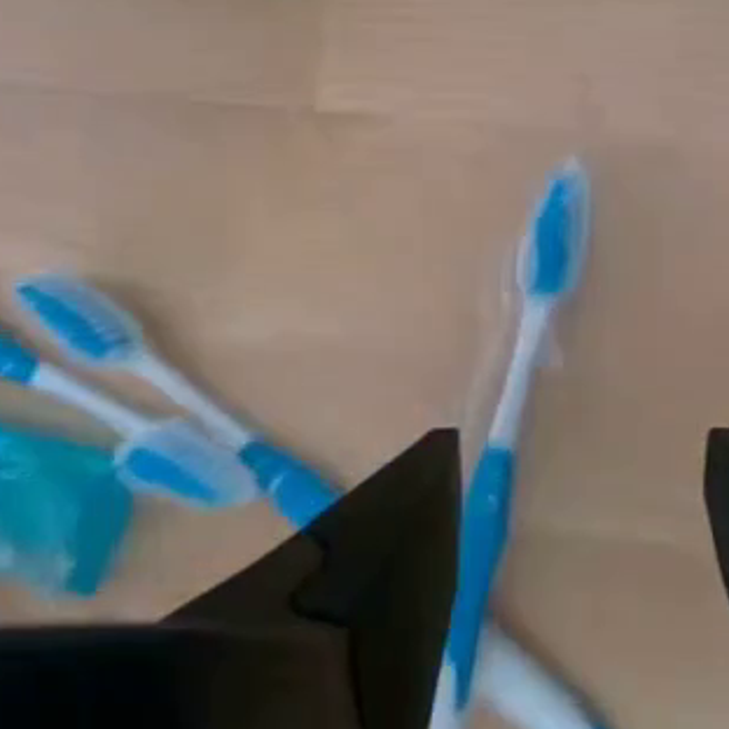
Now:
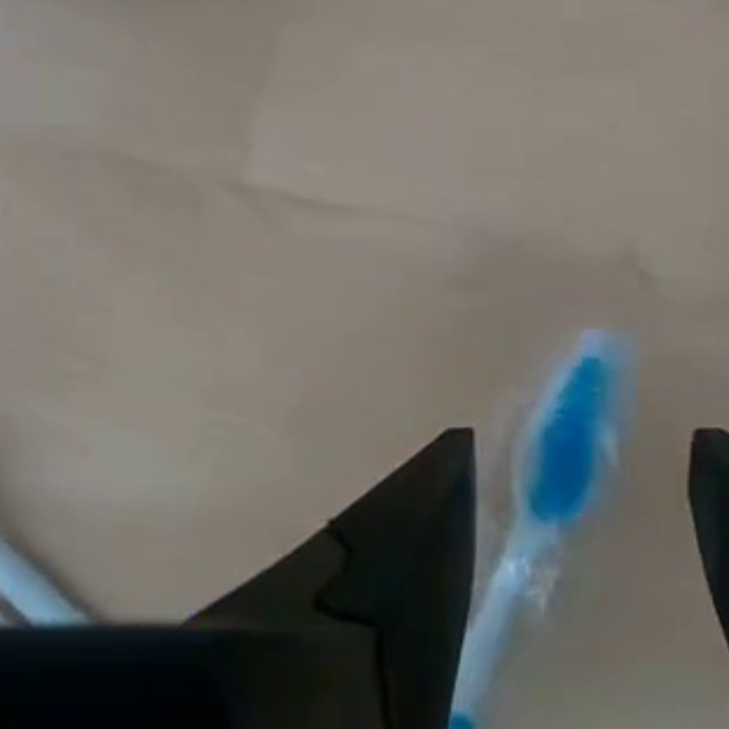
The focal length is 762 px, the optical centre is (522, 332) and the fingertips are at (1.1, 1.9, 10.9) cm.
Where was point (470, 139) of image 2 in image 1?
[473, 49]
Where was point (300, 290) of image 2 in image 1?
[365, 179]
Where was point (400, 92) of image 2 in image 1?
[419, 25]
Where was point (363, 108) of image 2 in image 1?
[393, 42]
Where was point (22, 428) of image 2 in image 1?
[191, 298]
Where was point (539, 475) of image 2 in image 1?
[535, 264]
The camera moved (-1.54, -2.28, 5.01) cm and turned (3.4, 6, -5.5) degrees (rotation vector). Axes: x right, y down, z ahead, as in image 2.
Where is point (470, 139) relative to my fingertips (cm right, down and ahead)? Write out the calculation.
In image 1: (473, 49)
Lens distortion: small
Corrected for the turn = (473, 49) rotated by (-3.4, -6, 5.5) degrees = (419, 90)
Disparity in x = 419 - 470 = -51 px
Pixels from centre = 419 - 522 = -103 px
Depth = (focal length × move right - pixels from centre × move ahead) / disparity = (762 × (-1.54) - (-103) × 5.01) / (-51) = (-1173.48 - (-516.03)) / (-51) = -657.45 / (-51) = 12.9 cm
Right of the camera = (x - centre x) × depth / focal length = (470 - 522) × 12.9 / 762 = -0.9 cm
Down from the camera = (y - centre y) × depth / focal length = (139 - 332) × 12.9 / 762 = -3.3 cm
Offset = (right, down, depth) - fingertips = (-0.9, -3.3, 12.9) - (1.1, 1.9, 10.9) = (-2.0, -5.2, 2.0) cm
Between the fingers? no
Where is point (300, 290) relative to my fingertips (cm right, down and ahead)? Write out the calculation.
In image 1: (365, 179)
Lens distortion: small
Corrected for the turn = (365, 179) rotated by (-3.4, -6, 5.5) degrees = (296, 204)
Disparity in y = 204 - 290 = -86 px
Pixels from centre = 204 - 332 = -128 px
Depth = (focal length × move down - pixels from centre × move ahead) / disparity = (762 × (-2.28) - (-128) × 5.01) / (-86) = (-1737.36 - (-641.28)) / (-86) = -1096.08 / (-86) = 12.7 cm
Right of the camera = (x - centre x) × depth / focal length = (300 - 522) × 12.7 / 762 = -3.7 cm
Down from the camera = (y - centre y) × depth / focal length = (290 - 332) × 12.7 / 762 = -0.7 cm
Offset = (right, down, depth) - fingertips = (-3.7, -0.7, 12.7) - (1.1, 1.9, 10.9) = (-4.8, -2.6, 1.8) cm
Between the fingers? no
